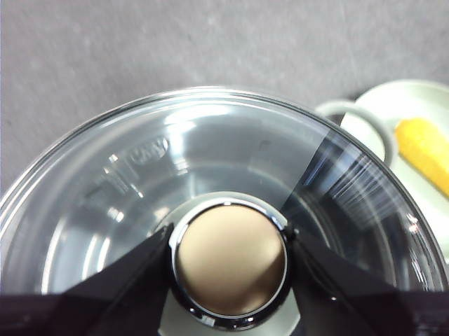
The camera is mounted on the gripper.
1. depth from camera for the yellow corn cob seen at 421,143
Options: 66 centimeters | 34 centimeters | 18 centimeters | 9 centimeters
34 centimeters
